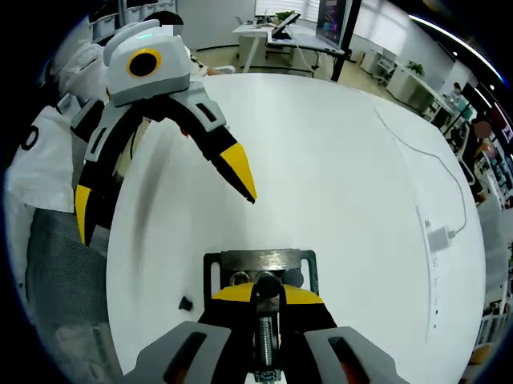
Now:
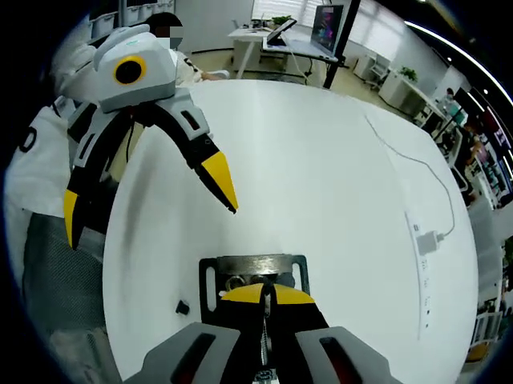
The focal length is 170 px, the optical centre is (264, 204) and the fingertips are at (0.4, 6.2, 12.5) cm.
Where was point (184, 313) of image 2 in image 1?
[187, 309]
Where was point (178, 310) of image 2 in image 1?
[181, 307]
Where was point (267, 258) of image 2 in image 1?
[274, 253]
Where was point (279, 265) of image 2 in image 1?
[287, 260]
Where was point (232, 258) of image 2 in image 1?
[237, 253]
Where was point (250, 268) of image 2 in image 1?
[256, 263]
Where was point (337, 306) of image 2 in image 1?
[344, 304]
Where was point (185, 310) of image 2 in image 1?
[188, 307]
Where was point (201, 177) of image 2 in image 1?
[218, 168]
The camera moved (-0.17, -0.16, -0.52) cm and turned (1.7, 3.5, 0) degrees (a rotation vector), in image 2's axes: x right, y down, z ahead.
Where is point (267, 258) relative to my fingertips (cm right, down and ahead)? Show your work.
In image 1: (274, 253)
Lens distortion: small
Corrected for the turn = (274, 253) rotated by (-1.7, -3.5, 0) degrees = (264, 258)
Shift in x = 264 − 267 = -3 px, too small to triangulate
Depth ≈ 16.9 cm
Right of the camera ≈ 0.2 cm
Down from the camera ≈ 5.6 cm
Offset = (right, down, depth) − fingertips = (0.2, 5.6, 16.9) − (0.4, 6.2, 12.5) = (-0.2, -0.6, 4.4) cm
Between the fingers? no
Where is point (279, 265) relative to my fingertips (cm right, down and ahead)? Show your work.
In image 1: (287, 260)
Lens distortion: small
Corrected for the turn = (287, 260) rotated by (-1.7, -3.5, 0) degrees = (277, 265)
Shift in x = 277 − 279 = -2 px, too small to triangulate
Depth ≈ 16.7 cm
Right of the camera ≈ 1.5 cm
Down from the camera ≈ 6.3 cm
Offset = (right, down, depth) − fingertips = (1.5, 6.3, 16.7) − (0.4, 6.2, 12.5) = (1.1, 0.1, 4.2) cm
Between the fingers? no
